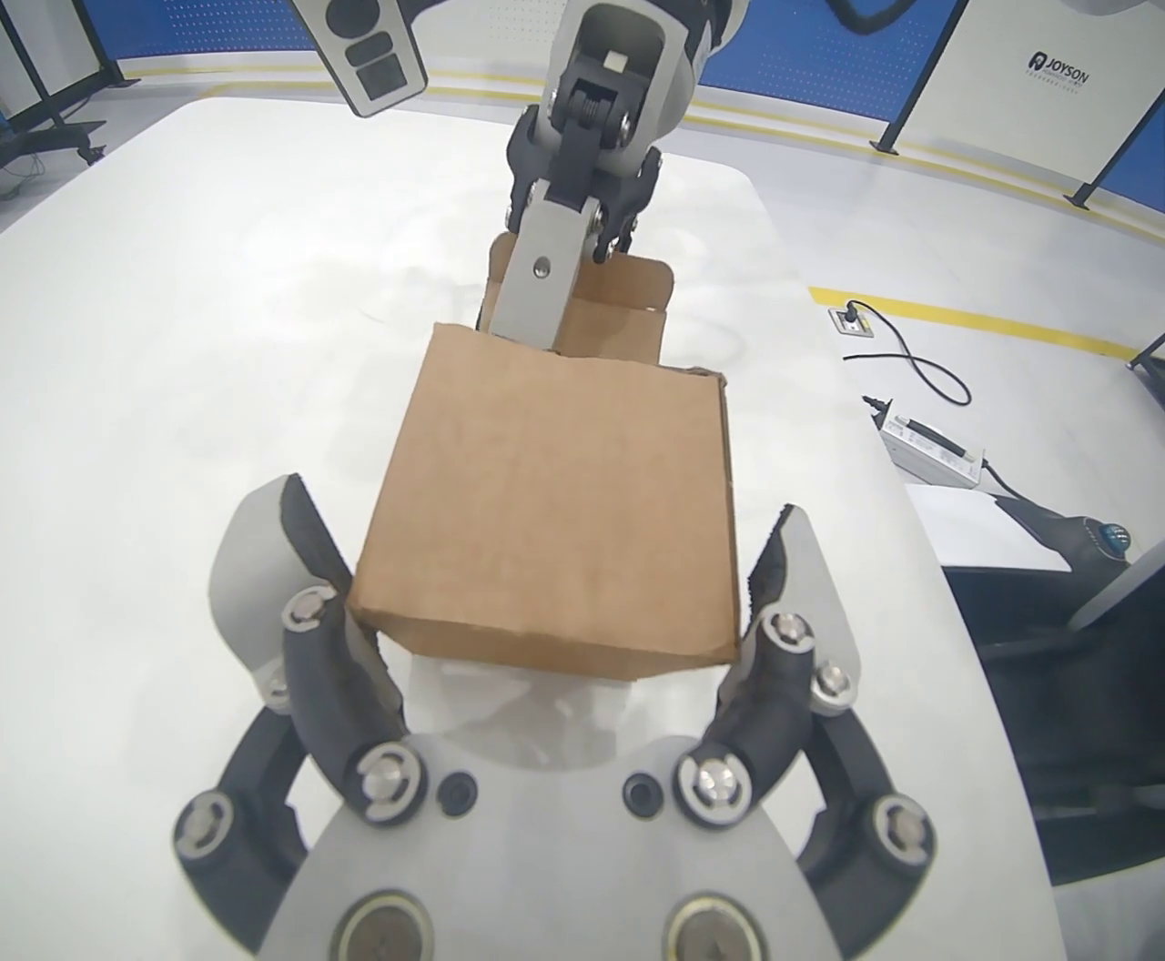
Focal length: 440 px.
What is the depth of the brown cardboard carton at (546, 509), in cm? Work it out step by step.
True span ~ 8.0 cm
Edge pixels: (385, 479), (733, 545)
Span in the image = sqrt((733 - 385)**2 + (545 - 479)**2) = 354 px
Depth = focal length * true span / span in the image = 440 * 8.0 / 354 = 9.9 cm
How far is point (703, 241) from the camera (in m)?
0.349
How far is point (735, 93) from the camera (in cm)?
228.3
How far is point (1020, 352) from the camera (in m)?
1.369
